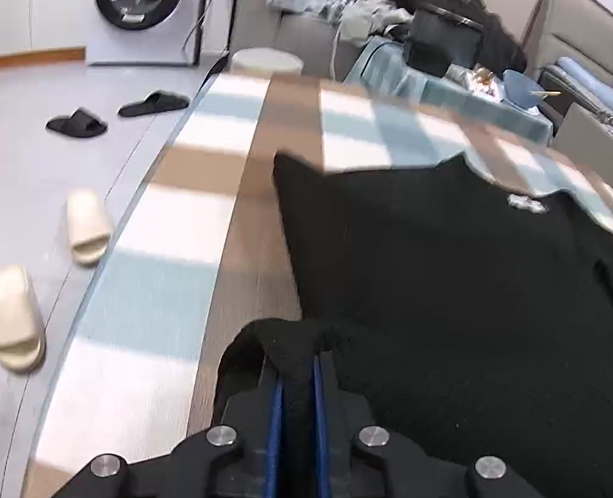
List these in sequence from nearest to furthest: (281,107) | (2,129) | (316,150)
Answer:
(316,150) → (281,107) → (2,129)

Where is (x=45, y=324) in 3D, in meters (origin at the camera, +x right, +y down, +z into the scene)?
(-0.518, 0.145, 0.604)

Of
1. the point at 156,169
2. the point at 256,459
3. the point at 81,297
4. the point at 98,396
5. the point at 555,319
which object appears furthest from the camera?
the point at 81,297

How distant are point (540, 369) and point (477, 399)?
0.193 feet

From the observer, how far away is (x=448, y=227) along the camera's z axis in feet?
0.853

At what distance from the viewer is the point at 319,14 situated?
4.650 feet

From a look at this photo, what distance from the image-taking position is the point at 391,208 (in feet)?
0.857

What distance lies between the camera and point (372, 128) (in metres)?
0.393

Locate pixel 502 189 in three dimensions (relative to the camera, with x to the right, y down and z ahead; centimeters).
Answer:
(20.2, -6.2, 34.8)

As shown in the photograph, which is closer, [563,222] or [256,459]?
[256,459]

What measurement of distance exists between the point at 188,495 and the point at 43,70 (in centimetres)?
227.2

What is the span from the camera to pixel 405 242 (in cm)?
23.2

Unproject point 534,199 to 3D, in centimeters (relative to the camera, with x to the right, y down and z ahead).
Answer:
(25.4, -5.7, 36.1)

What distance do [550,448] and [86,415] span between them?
22.0 centimetres

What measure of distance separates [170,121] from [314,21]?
0.740 metres

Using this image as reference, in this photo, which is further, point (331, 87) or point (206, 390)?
point (331, 87)

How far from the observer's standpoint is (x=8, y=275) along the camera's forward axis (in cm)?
60.7

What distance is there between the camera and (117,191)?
0.928 meters

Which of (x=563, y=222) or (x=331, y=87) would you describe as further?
(x=331, y=87)

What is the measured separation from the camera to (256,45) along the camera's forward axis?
1468 mm

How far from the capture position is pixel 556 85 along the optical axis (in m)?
1.945

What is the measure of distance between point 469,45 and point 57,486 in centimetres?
146.5

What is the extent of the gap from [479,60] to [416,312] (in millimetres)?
1561
